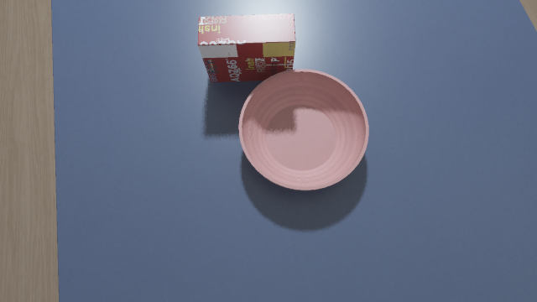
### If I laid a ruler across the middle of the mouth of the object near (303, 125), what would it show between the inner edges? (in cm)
17 cm

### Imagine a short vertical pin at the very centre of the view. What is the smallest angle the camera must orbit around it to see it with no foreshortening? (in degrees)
72 degrees

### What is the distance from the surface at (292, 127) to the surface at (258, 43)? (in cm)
13 cm

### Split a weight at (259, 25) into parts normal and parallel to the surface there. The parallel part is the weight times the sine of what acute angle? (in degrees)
0 degrees

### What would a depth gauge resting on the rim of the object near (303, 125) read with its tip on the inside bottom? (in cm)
4 cm

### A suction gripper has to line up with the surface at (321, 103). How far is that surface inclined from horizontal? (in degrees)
36 degrees

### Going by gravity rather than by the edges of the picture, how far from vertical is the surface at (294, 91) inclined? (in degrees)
47 degrees

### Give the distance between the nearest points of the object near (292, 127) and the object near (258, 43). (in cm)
1 cm

